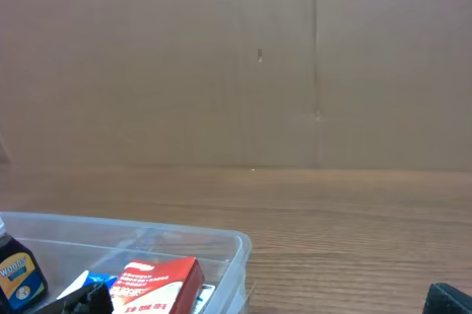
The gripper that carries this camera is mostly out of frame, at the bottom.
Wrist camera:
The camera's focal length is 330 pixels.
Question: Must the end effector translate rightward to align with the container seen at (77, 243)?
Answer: No.

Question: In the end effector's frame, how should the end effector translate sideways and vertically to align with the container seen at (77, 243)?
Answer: You'd move 20.5 centimeters to the left and 14.1 centimeters down.

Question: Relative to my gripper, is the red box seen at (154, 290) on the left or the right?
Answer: left

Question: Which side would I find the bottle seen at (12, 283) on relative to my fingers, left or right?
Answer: I'm going with left.

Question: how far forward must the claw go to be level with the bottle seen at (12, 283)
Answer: Approx. 19.6 centimeters.

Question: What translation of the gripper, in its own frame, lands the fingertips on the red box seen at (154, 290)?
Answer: The hand-frame displacement from the fingertips to the red box seen at (154, 290) is 8.9 centimeters to the left, 12.1 centimeters down and 13.4 centimeters forward.

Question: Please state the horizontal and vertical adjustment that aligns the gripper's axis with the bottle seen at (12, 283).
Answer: The in-plane displacement from the gripper axis to the bottle seen at (12, 283) amounts to 26.7 centimeters to the left and 17.2 centimeters down.

